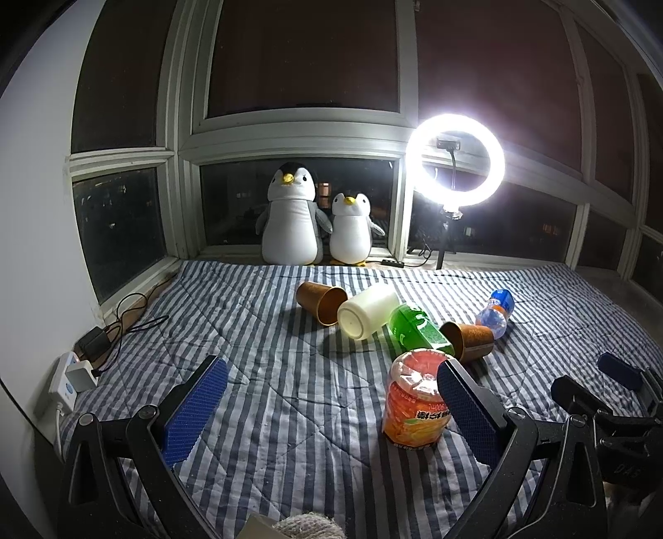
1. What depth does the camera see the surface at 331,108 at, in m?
0.608 metres
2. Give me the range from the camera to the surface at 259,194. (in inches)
30.7 inches
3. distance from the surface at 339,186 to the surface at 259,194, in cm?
26.4 centimetres
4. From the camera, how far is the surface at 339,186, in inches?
30.0 inches
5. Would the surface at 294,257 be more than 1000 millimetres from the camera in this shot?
no
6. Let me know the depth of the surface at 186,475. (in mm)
189 millimetres
